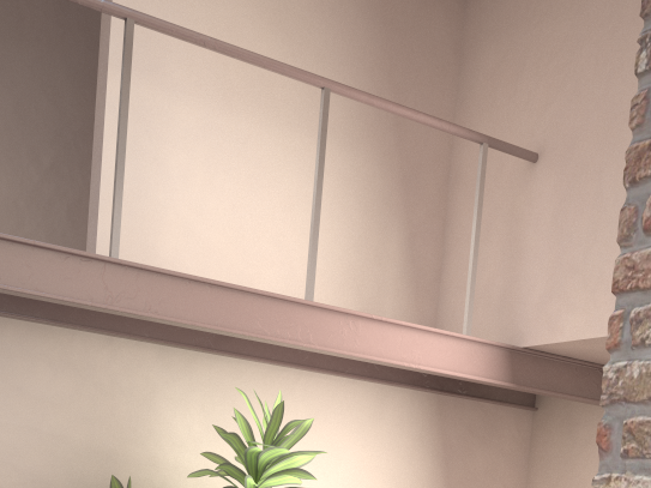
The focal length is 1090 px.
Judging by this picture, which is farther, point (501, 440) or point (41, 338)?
point (501, 440)

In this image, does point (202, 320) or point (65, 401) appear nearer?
point (202, 320)

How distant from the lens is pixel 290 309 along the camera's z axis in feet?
16.6

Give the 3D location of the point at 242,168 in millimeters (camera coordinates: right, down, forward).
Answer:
(-402, -346, 5969)

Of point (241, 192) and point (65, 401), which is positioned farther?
point (241, 192)

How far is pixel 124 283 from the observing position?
186 inches

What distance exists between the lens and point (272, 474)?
4.92 meters

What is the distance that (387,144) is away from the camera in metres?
6.40

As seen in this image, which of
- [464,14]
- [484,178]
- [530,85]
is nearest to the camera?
[484,178]

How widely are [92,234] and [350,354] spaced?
4.54 feet

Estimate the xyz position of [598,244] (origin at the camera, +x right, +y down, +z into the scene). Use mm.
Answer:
(1273, -22, 5262)

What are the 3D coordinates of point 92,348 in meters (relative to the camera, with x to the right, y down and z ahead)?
(-1.08, 0.49, 5.34)

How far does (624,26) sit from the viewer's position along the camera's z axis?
5.47 meters

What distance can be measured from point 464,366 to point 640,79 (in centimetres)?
387

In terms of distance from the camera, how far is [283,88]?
6.15 m

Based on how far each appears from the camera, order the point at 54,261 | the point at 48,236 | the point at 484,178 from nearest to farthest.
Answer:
the point at 54,261
the point at 484,178
the point at 48,236

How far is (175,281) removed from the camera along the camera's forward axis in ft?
15.9

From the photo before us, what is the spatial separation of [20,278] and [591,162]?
8.67 feet

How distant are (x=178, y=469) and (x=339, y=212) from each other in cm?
166

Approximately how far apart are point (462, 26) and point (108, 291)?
9.75 ft

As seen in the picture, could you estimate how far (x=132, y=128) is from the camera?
18.8ft

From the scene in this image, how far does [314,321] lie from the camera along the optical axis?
16.8ft

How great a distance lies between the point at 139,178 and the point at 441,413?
197 cm
